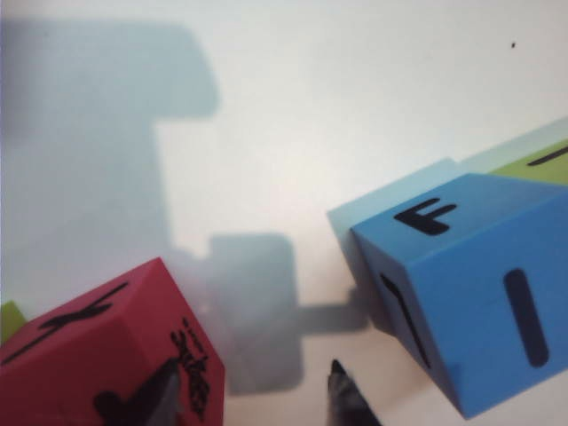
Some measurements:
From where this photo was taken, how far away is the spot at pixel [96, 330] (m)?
0.098 m.

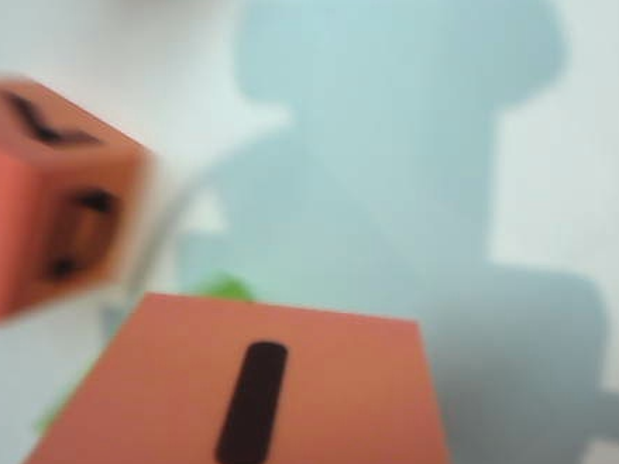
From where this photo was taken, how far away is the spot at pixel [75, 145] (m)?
0.179 m.

